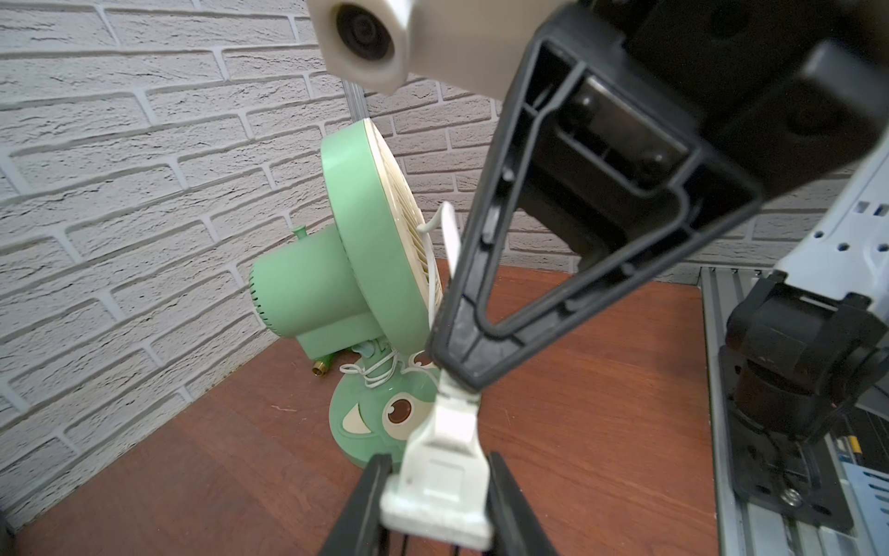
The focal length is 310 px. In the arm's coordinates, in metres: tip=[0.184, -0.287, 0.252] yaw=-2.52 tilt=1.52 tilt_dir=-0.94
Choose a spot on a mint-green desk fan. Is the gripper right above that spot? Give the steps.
Mint-green desk fan: pixel (366, 230)
Going straight down, the gripper lands at: (439, 460)
Offset right in the picture ~ -0.051 m
Offset up in the picture ~ 0.159 m
Picture right, in the arm's axes = (cos(yaw), sin(yaw)) = (cos(-2.52), sin(-2.52)) = (-0.813, -0.582)
Picture up, in the arm's axes = (-sin(yaw), cos(yaw)) = (0.582, -0.813)
Move = offset right * picture right + offset up * picture up = -0.051 * (-0.813, -0.582) + 0.159 * (0.582, -0.813) = (0.134, -0.100) m
Target = tip + move = (0.184, -0.287) + (0.134, -0.100) = (0.318, -0.387) m
Length of the move = sqrt(0.134**2 + (-0.100)**2) = 0.167 m
Lined up (within 0.02 m)? 0.167 >= 0.02, so no
